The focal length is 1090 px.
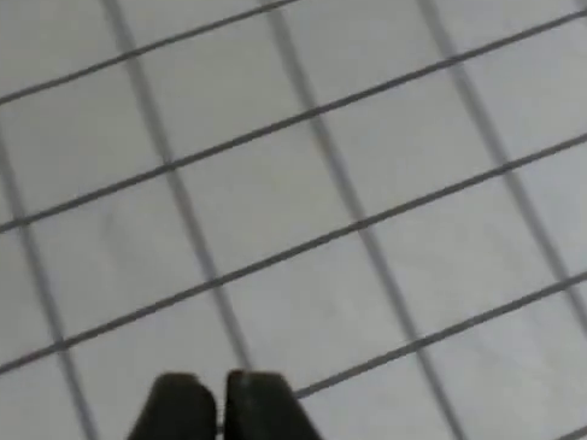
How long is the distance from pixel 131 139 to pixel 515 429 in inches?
5.66

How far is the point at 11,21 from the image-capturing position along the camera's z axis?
352 mm

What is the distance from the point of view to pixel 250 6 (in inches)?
14.15

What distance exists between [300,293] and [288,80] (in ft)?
0.234

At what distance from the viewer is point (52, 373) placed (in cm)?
31.4

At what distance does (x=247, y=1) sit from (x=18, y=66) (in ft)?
0.258

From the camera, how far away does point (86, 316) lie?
1.052 ft

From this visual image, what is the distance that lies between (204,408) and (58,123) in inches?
9.85

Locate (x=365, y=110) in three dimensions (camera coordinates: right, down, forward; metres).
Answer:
(0.023, -0.035, 0.351)

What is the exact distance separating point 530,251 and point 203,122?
0.356ft

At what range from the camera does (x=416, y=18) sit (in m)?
0.362

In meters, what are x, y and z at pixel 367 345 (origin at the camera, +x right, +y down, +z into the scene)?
(0.021, 0.037, 0.325)

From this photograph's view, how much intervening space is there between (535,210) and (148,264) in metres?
0.120

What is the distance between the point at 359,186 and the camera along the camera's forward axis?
34.2 centimetres

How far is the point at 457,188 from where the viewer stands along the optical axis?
346mm

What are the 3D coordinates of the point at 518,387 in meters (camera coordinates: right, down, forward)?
(0.065, 0.048, 0.325)

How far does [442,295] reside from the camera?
33.2 cm

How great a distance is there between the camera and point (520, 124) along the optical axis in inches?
13.88
